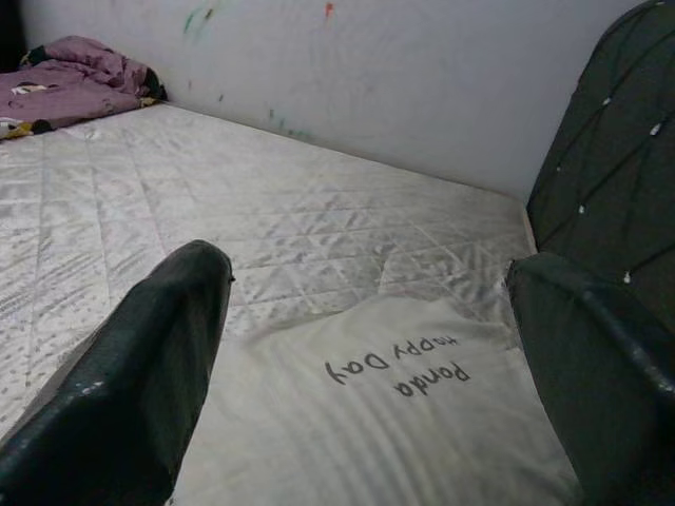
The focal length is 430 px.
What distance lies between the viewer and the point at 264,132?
4.451 feet

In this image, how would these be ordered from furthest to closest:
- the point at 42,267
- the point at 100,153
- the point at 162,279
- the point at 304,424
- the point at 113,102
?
the point at 113,102 → the point at 100,153 → the point at 42,267 → the point at 304,424 → the point at 162,279

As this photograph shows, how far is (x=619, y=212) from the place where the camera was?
63.9cm

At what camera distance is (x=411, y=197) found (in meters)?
1.110

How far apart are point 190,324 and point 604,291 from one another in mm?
71

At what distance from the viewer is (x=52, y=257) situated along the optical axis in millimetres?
683

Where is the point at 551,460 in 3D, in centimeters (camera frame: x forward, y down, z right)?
(37.1, 18.2, 18.4)

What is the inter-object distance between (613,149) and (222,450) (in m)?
0.765

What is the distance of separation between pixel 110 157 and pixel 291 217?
1.572ft

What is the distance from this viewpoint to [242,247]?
31.27 inches

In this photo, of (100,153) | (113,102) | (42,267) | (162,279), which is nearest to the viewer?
(162,279)

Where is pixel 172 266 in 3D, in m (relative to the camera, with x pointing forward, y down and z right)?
(0.081, 0.003, -0.031)

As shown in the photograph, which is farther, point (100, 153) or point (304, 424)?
point (100, 153)

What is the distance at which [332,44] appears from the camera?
121.7cm

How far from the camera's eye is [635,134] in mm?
670

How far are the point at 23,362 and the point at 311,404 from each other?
15.32 inches

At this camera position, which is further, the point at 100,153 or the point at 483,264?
the point at 100,153

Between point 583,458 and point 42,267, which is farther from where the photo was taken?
point 42,267

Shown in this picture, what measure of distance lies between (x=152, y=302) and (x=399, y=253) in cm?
81.6

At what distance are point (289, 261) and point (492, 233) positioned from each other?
500 millimetres

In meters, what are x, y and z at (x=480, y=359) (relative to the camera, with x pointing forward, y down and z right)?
(0.431, 0.112, 0.144)

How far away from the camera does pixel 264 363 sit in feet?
1.269

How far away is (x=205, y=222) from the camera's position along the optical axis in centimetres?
84.4
